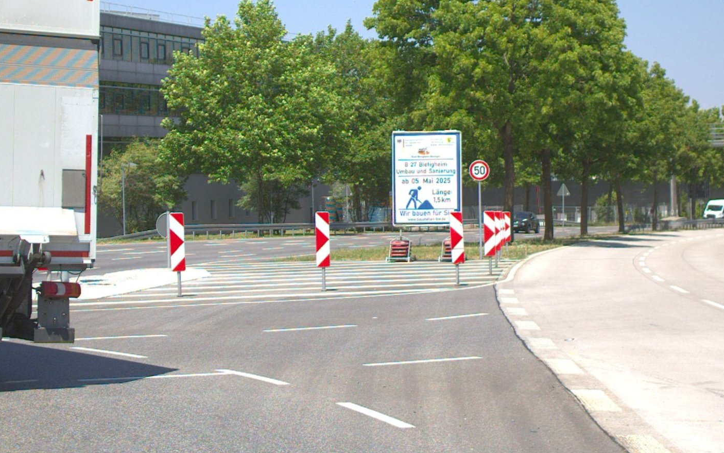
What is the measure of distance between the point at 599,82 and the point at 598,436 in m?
59.6

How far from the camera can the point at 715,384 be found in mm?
15535

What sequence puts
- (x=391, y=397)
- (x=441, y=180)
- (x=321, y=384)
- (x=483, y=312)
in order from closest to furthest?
(x=391, y=397) < (x=321, y=384) < (x=483, y=312) < (x=441, y=180)

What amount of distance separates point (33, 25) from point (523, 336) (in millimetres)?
9064

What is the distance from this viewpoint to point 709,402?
14.1m

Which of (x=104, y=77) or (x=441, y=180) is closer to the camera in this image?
(x=104, y=77)

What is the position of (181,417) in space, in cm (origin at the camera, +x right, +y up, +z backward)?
(-129, -135, -1253)

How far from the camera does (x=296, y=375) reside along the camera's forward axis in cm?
1589

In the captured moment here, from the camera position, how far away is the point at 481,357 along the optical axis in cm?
1771

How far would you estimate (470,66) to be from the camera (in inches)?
2762

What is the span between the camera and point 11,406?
1306 cm

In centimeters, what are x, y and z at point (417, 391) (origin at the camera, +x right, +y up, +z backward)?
(45, -134, -1445)

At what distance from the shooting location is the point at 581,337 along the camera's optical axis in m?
21.0

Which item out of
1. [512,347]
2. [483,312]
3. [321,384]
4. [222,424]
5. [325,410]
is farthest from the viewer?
[483,312]

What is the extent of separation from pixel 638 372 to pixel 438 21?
59.7 metres

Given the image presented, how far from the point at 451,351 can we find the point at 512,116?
53652 millimetres

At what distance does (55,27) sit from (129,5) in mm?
683

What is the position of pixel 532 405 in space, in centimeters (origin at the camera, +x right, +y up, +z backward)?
(131, -136, -1360)

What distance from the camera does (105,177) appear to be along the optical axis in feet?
45.3

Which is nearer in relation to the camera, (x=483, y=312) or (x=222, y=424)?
(x=222, y=424)

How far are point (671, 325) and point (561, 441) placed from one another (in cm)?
1201

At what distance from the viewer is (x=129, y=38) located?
14.0m

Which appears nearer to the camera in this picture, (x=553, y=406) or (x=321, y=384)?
(x=553, y=406)
